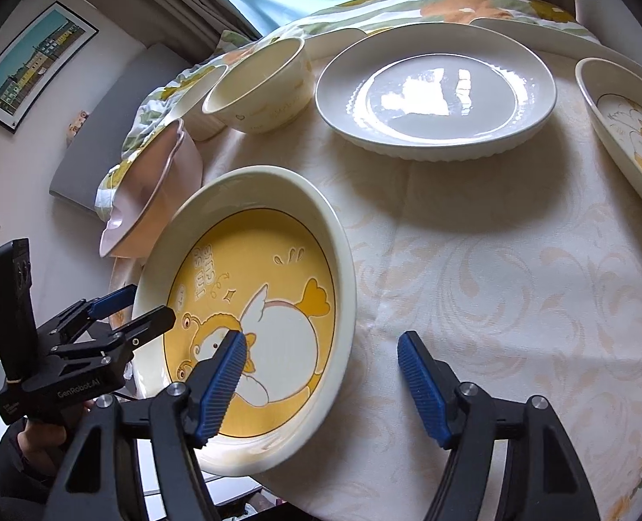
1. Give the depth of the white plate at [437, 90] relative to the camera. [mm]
162 mm
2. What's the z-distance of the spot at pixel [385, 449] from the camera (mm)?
102 mm
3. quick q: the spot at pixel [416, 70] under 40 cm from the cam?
Yes
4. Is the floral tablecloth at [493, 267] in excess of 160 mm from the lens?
No
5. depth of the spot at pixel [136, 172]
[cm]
26.6 cm
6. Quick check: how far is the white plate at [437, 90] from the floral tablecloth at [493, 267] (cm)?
14.6 cm
